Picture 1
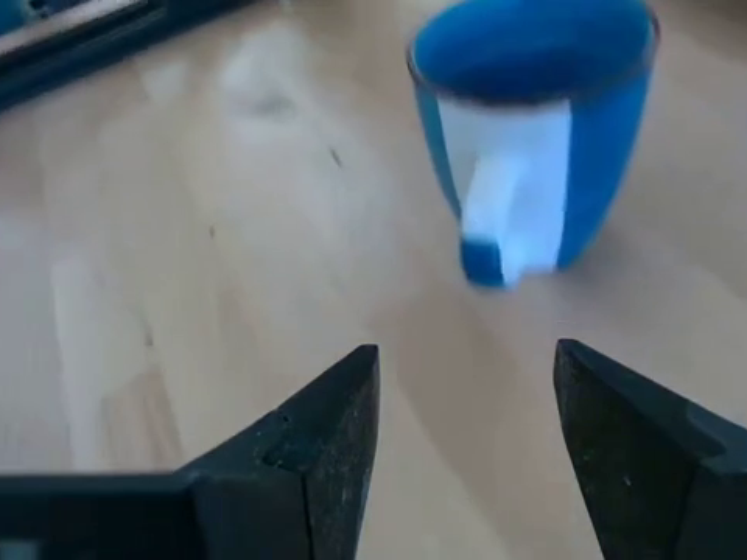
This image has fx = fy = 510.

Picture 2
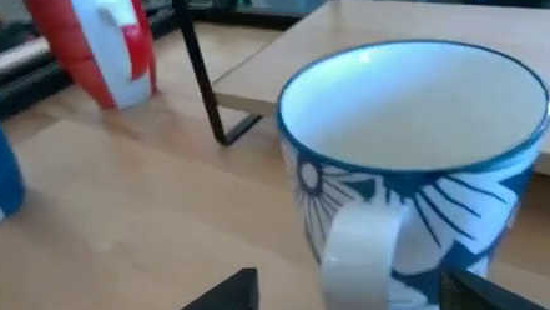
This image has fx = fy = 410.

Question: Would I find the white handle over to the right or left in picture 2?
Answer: right

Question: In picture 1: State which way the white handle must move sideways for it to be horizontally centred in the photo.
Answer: left

